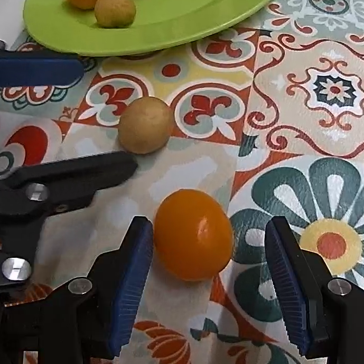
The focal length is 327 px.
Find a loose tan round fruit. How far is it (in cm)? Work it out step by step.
Position in the image: (147, 125)
Edge pixels: (121, 113), (168, 138)
Apparent size = √((168 − 121)² + (138 − 113)²) = 53 px
Real size ≈ 2.6 cm
Depth = focal length × real size ÷ apparent size = 327 × 2.6 ÷ 53 = 16.0 cm
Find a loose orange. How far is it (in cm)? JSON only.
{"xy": [193, 234], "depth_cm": 11.8}
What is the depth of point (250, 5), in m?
0.196
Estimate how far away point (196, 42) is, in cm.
20.9
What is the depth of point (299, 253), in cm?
9.5
